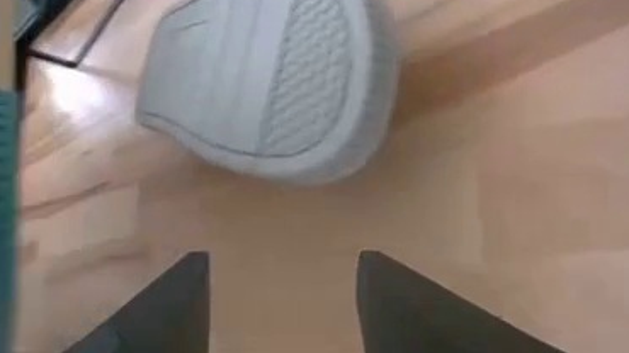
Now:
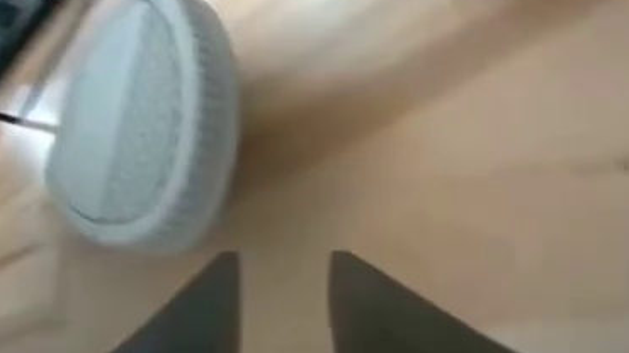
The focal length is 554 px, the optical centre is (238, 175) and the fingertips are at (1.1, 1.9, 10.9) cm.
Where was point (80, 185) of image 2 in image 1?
[224, 124]
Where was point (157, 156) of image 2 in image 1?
[324, 98]
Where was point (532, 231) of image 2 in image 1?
out of view
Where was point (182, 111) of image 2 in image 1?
[352, 58]
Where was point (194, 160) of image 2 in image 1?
[366, 101]
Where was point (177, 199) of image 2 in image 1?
[351, 135]
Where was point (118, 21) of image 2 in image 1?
out of view
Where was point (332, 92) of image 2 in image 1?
[456, 44]
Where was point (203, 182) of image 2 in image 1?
[372, 120]
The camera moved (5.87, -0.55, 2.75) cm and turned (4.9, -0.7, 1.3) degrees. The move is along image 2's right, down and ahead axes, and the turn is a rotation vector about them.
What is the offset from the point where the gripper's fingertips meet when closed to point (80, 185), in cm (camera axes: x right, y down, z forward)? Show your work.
In image 1: (224, 124)
Lens distortion: small
Without the rotation = (224, 124) rotated by (-4.9, 0.7, -1.3) degrees = (230, 172)
Parallax in x = 230 - 80 = 150 px
Pixels from centre = 230 - 238 = -8 px
Depth = (focal length · move right - pixels from centre · move ahead) / parallax = (554 · 5.87 - (-8) · 2.75) / 150 = (3251.98 - (-22)) / 150 = 3273.98 / 150 = 21.8 cm
Right of the camera = (x - centre x) · depth / focal length = (80 - 238) · 21.8 / 554 = -6.2 cm
Down from the camera = (y - centre y) · depth / focal length = (185 - 175) · 21.8 / 554 = 0.4 cm
Offset = (right, down, depth) - fingertips = (-6.2, 0.4, 21.8) - (1.1, 1.9, 10.9) = (-7.3, -1.5, 10.9) cm
Is that point where the fingertips would close? no
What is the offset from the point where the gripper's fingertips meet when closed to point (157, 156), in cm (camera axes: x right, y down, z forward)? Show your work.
In image 1: (324, 98)
Lens distortion: small
Without the rotation = (324, 98) rotated by (-4.9, 0.7, -1.3) degrees = (329, 144)
Parallax in x = 329 - 157 = 172 px
Pixels from centre = 329 - 238 = 91 px
Depth = (focal length · move right - pixels from centre · move ahead) / parallax = (554 · 5.87 - 91 · 2.75) / 172 = (3251.98 - 250.25) / 172 = 3001.73 / 172 = 17.5 cm
Right of the camera = (x - centre x) · depth / focal length = (157 - 238) · 17.5 / 554 = -2.6 cm
Down from the camera = (y - centre y) · depth / focal length = (156 - 175) · 17.5 / 554 = -0.6 cm
Offset = (right, down, depth) - fingertips = (-2.6, -0.6, 17.5) - (1.1, 1.9, 10.9) = (-3.7, -2.5, 6.6) cm
Is that point where the fingertips would close? no
